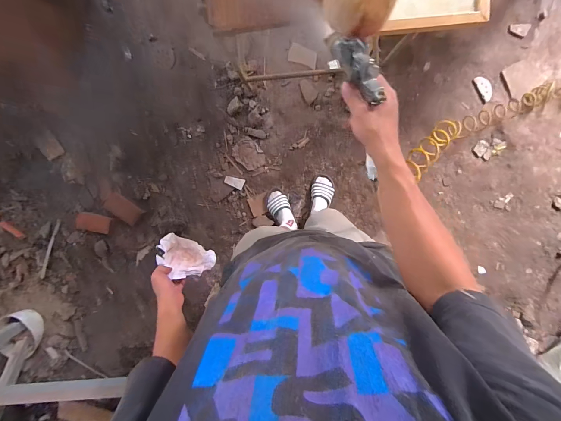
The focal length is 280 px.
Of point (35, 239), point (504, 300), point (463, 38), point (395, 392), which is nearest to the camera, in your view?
point (395, 392)

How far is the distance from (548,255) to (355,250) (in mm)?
1520

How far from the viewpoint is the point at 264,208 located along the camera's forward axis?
5.041 ft

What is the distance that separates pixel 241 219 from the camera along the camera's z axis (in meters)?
1.548

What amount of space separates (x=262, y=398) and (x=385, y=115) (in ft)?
1.226

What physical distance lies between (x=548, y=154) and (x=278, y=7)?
1490mm

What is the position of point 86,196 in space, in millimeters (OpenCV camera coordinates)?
(-1089, -82, 1563)

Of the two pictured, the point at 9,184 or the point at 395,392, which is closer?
the point at 395,392

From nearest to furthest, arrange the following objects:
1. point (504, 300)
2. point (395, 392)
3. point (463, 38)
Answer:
point (395, 392)
point (463, 38)
point (504, 300)

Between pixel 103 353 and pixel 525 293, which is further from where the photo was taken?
pixel 103 353

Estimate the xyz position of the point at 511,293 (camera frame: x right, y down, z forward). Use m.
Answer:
(1.199, 0.428, 1.445)

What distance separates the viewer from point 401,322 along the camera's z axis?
1.079ft

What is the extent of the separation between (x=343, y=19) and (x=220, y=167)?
4.125 feet

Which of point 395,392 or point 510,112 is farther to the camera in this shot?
point 510,112

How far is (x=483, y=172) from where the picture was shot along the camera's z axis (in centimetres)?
140.1

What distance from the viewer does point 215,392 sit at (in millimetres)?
257

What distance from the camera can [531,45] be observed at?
1.352 m

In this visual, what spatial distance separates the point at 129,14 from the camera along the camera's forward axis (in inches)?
55.83

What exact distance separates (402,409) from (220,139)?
146.2cm

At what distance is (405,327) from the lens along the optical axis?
1.040 feet

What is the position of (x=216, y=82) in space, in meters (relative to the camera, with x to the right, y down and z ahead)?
(-0.335, -0.673, 1.459)

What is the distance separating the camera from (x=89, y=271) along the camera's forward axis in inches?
59.99

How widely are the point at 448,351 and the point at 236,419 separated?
19.3cm
